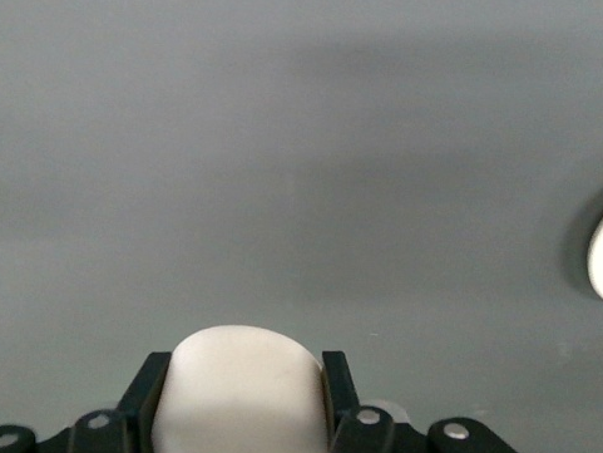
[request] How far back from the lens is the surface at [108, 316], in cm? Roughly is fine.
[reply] 56cm
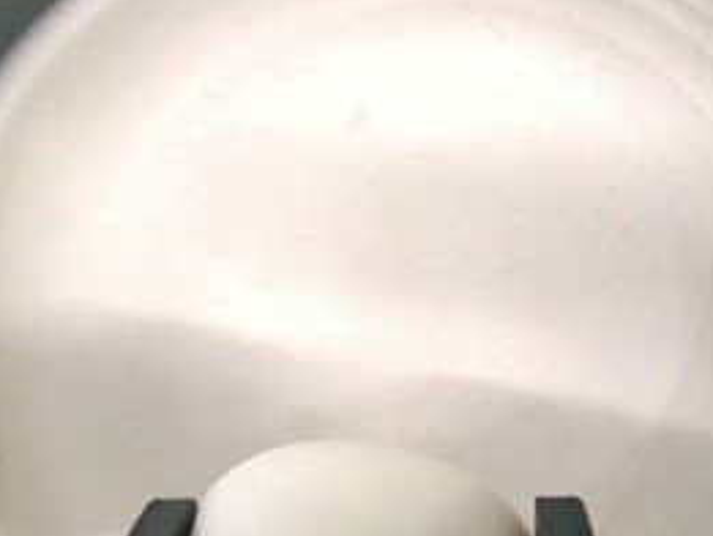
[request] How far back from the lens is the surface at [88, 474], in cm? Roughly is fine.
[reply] 22cm
